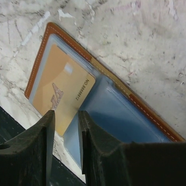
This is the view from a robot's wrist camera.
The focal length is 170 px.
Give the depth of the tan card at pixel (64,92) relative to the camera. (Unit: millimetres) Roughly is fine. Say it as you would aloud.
One hundred sixty-five millimetres
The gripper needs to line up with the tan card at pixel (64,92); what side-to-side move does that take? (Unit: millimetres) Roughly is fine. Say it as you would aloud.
Left: three millimetres
